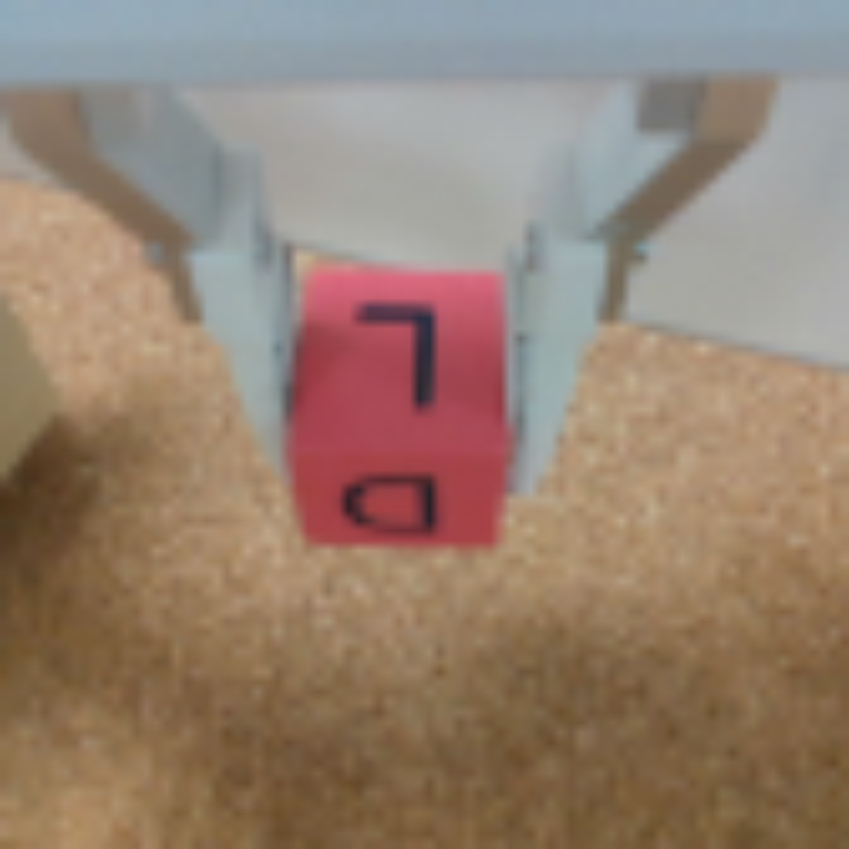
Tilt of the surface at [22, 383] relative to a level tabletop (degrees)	85
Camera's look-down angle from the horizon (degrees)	54
